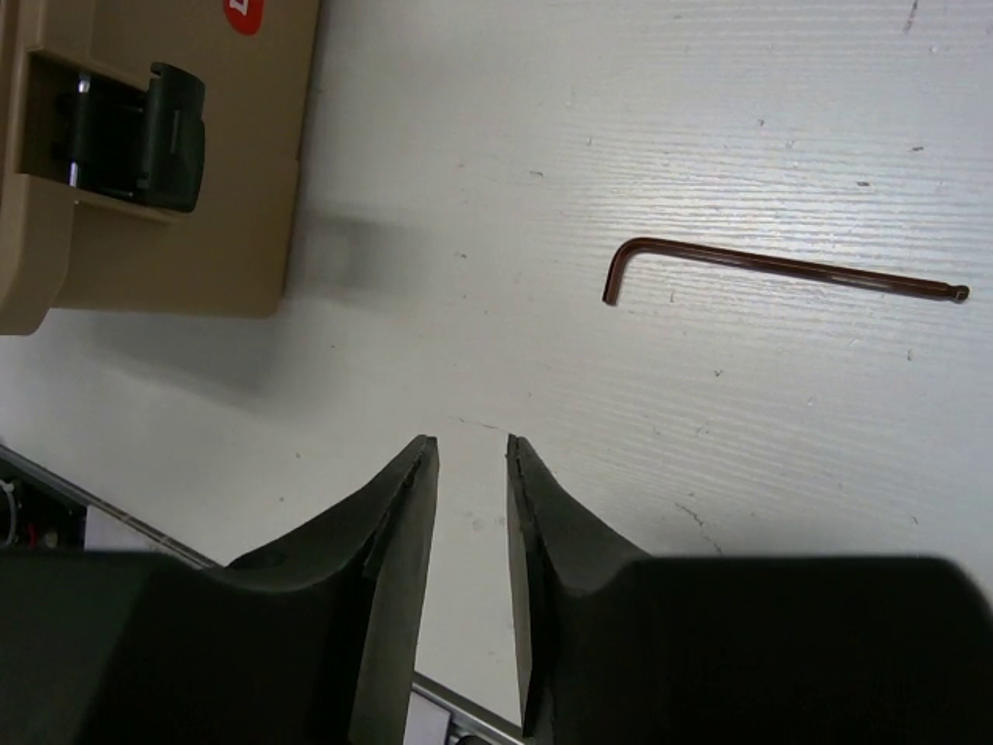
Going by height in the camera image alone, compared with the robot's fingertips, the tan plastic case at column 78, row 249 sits higher.
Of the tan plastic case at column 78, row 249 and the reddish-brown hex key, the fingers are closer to the reddish-brown hex key.
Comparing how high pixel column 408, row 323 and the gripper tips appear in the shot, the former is higher.
